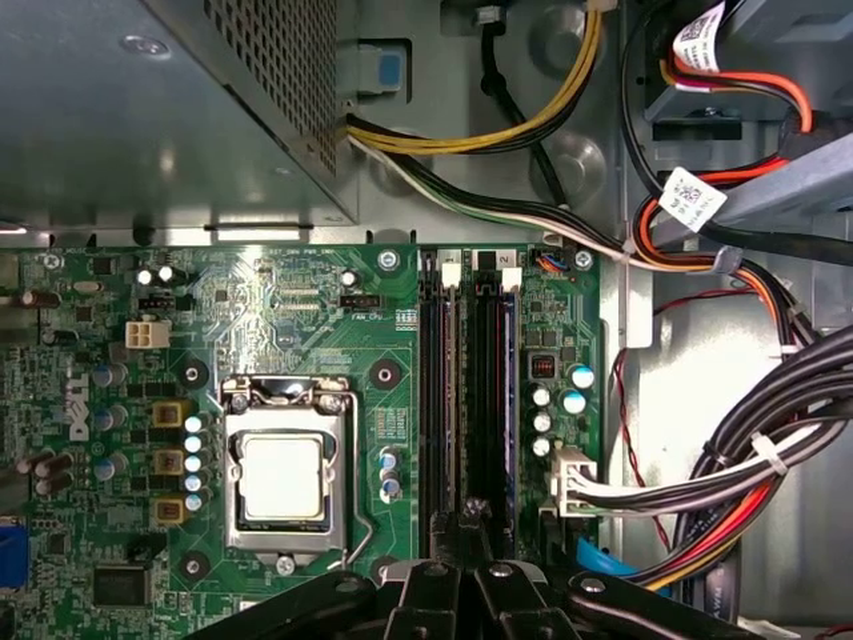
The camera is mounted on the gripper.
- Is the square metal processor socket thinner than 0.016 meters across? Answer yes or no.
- No
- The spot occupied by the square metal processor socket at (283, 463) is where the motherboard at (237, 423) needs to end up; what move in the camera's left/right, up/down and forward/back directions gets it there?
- Right by 0.017 meters, down by 0.015 meters, back by 0.001 meters
